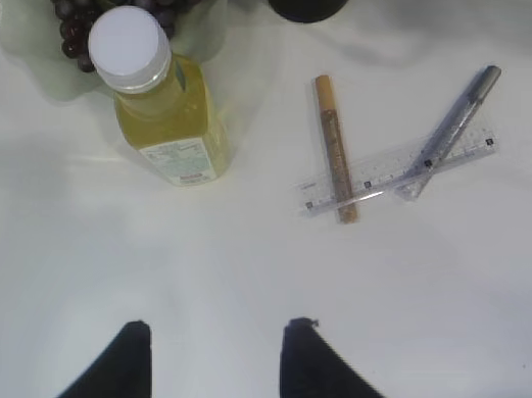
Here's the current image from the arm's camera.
[request] camera view, up or down, to get the fingers pointed at the bottle at [167, 119]
[reply] Up
[request] how much do we shift the wrist sideways to center the fingers on the bottle at [167, 119]
[reply] 27 millimeters left
[request] What advance is still needed to bring the fingertips level with the bottle at [167, 119]?
[reply] 209 millimeters
